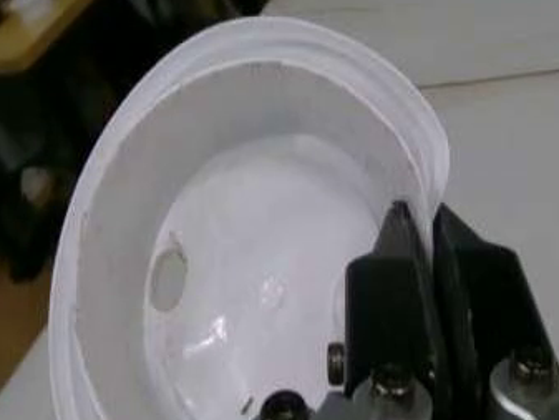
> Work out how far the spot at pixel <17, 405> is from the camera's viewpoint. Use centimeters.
50.4 cm
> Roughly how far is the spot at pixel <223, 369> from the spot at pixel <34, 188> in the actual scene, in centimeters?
196.1 cm
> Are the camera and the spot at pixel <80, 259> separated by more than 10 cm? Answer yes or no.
yes
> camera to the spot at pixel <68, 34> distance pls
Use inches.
50.7 in
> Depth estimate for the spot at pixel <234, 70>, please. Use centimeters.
17.3 cm
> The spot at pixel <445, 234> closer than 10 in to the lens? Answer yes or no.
yes
